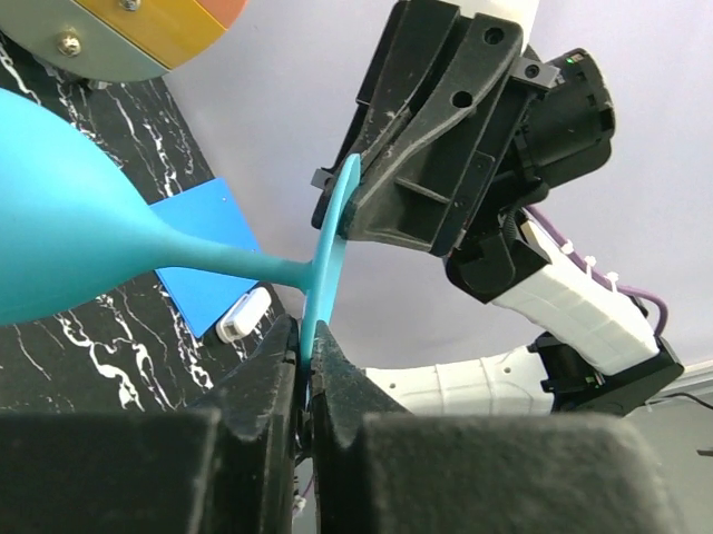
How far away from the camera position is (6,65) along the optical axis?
0.427 meters

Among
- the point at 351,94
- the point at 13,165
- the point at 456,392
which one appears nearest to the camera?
the point at 13,165

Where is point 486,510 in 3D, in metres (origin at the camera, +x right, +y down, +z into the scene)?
(0.008, 0.015, 0.030)

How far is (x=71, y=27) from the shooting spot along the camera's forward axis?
427 mm

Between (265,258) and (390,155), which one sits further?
(390,155)

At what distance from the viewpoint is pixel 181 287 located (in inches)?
21.43

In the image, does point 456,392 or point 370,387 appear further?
point 456,392

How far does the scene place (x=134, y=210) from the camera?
0.139m

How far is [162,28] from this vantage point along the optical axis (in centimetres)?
46.7

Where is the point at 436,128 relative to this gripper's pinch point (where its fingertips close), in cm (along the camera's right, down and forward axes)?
(4.6, -7.1, 3.6)

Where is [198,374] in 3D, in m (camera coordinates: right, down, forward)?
(-0.176, 0.120, 0.523)

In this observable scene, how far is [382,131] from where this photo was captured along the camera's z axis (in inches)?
7.02

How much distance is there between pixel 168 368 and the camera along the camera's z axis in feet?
1.577

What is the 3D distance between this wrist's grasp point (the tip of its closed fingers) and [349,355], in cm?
71.6

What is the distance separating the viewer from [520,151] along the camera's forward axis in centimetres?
28.1

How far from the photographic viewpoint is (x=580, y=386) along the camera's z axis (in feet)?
1.584

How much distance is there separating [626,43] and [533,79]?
53.7 centimetres

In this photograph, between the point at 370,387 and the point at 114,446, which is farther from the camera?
the point at 370,387

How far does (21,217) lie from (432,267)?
2.250ft

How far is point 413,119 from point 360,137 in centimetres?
2.4

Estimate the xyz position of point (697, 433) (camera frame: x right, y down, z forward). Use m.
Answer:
(0.550, 0.269, 0.824)

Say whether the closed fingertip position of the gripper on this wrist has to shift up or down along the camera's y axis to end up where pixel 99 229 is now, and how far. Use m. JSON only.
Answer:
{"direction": "up", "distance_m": 0.030}

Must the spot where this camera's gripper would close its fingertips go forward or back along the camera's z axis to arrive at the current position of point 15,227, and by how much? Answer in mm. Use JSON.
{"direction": "back", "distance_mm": 29}

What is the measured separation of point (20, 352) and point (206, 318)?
0.791ft

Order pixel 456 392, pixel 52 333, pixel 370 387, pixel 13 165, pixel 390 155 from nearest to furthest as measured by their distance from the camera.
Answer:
pixel 370 387
pixel 13 165
pixel 390 155
pixel 52 333
pixel 456 392

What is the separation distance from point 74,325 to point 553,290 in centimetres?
39.5

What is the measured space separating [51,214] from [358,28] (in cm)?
65.0
